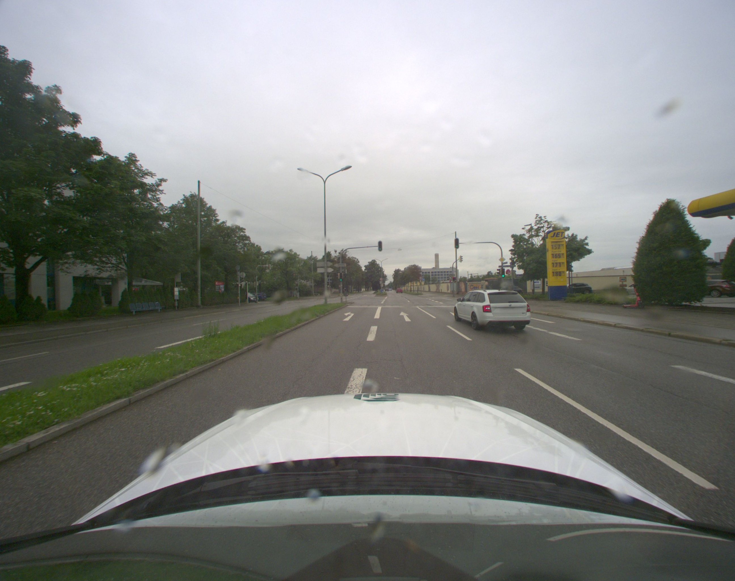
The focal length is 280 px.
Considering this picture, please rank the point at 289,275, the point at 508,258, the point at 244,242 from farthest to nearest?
the point at 289,275, the point at 244,242, the point at 508,258

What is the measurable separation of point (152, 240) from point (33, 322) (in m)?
7.11

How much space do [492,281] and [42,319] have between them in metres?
45.8

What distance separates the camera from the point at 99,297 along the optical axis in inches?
703

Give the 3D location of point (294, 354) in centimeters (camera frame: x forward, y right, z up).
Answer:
(658, -187, -154)

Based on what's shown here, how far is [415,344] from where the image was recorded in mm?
7505

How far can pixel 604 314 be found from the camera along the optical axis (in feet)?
42.7

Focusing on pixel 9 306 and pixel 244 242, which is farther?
pixel 244 242

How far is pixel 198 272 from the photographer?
88.3 ft

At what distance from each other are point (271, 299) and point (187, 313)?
3393 centimetres

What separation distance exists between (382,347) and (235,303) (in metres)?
31.9

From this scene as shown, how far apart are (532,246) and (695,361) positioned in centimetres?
2381

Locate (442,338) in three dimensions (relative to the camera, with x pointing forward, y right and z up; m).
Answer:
(8.44, 2.13, -1.50)

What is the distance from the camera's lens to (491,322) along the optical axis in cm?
865

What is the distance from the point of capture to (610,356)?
5961 mm

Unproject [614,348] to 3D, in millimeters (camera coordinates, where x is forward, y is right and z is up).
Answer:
(6729, 5927, -1432)

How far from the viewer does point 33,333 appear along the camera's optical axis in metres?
11.9

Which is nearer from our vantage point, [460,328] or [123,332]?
[460,328]

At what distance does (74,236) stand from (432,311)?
73.3 ft

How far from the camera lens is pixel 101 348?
8.35 meters

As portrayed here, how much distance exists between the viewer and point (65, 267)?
915 inches

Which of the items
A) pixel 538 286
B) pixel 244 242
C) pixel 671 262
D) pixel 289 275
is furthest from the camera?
pixel 289 275

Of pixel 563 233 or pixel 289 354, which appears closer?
pixel 289 354
